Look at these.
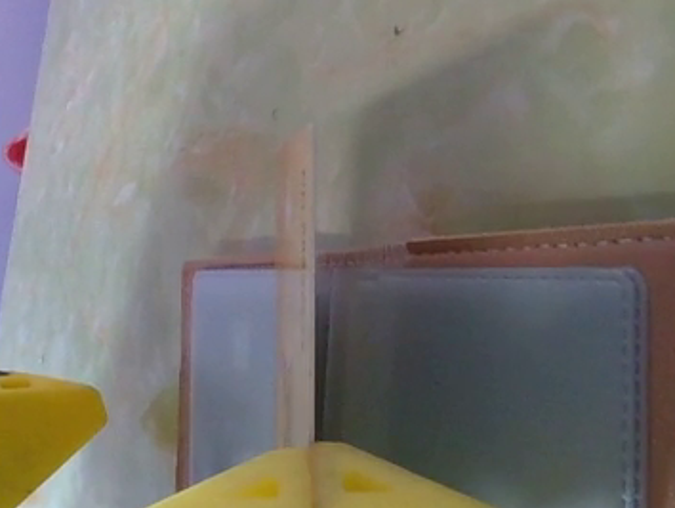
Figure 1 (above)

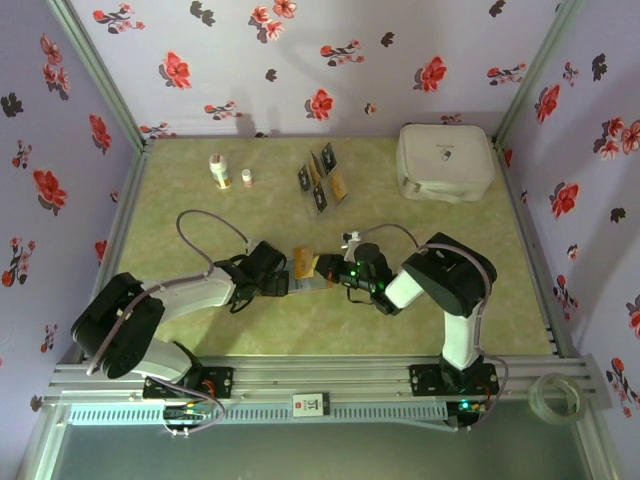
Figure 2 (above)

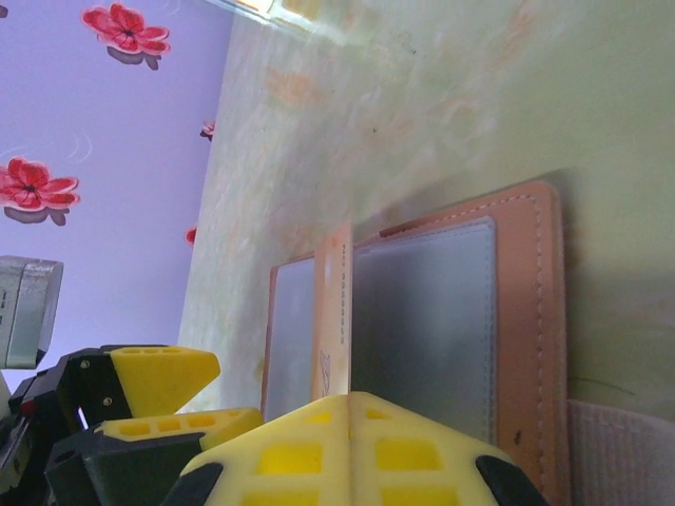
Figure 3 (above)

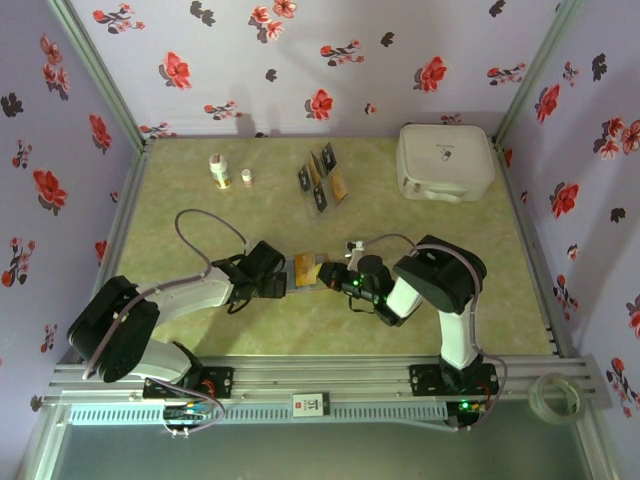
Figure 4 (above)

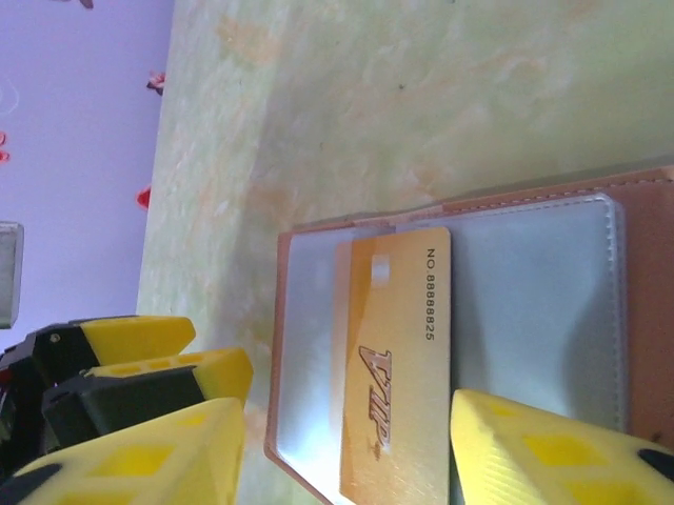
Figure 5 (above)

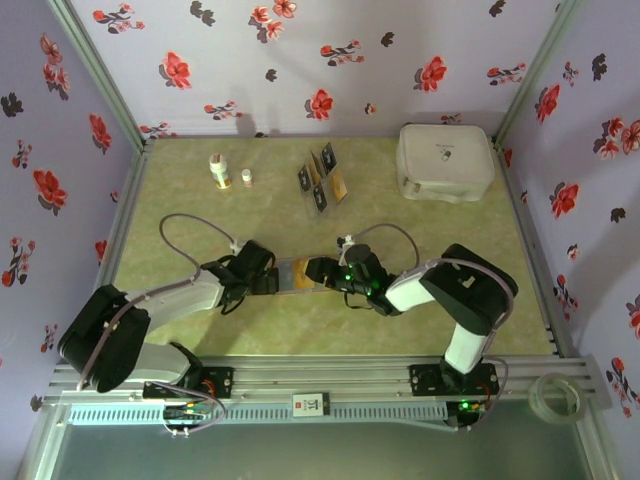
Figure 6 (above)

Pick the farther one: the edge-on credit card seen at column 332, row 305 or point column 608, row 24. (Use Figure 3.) The edge-on credit card seen at column 332, row 305 is further away.
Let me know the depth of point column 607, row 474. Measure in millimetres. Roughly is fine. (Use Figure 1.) Estimated at 91 millimetres.
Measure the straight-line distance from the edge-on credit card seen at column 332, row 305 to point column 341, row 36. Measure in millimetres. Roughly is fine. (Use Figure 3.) 154 millimetres
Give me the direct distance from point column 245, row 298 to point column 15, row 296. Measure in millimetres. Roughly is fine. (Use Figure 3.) My estimate is 143 millimetres.
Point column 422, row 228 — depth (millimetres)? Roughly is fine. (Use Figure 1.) Its depth is about 136 millimetres.
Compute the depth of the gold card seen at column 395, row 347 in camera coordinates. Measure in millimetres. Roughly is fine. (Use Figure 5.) Approximately 113 millimetres.
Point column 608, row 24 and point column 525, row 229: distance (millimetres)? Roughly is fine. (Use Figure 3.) Straight line: 42 millimetres.
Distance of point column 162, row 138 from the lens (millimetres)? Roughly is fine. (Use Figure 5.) I'd say 510 millimetres.
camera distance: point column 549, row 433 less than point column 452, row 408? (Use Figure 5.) yep
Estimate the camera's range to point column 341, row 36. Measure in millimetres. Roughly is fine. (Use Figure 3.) Estimated at 207 millimetres.
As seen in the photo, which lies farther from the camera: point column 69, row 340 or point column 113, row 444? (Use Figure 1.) Looks like point column 69, row 340.
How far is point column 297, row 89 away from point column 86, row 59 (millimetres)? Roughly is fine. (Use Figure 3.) I'd say 516 millimetres.
